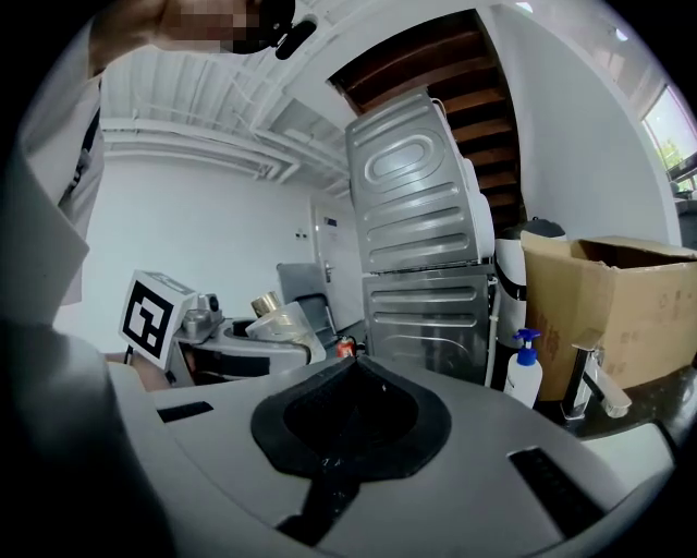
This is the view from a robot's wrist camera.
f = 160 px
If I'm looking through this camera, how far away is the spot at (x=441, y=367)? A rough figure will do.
Roughly 0.54 m.
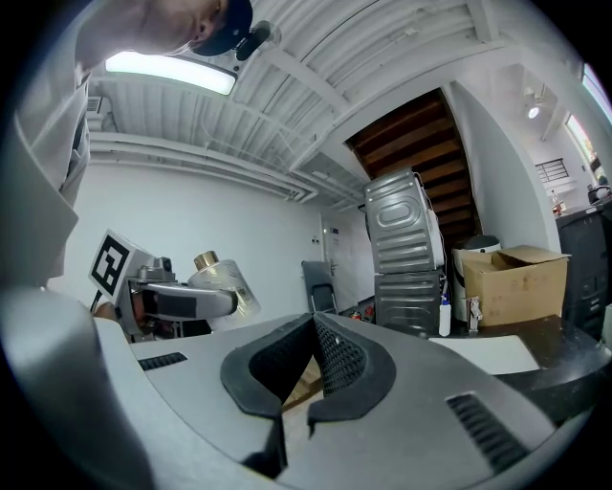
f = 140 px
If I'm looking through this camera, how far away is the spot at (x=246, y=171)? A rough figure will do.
Roughly 1.70 m.
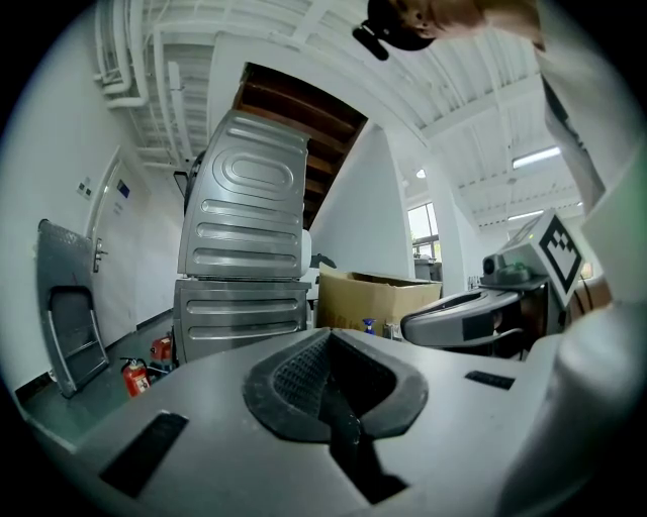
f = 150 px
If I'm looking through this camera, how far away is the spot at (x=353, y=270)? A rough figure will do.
Roughly 1.47 m.
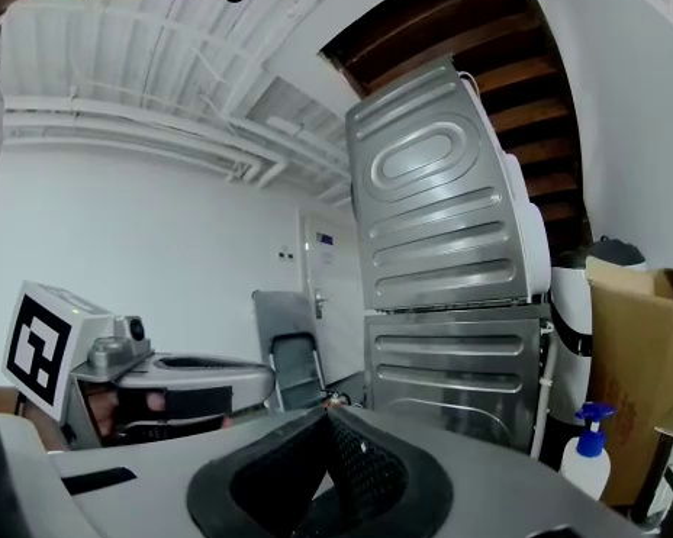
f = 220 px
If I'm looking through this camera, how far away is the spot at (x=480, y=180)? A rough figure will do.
Roughly 0.50 m.
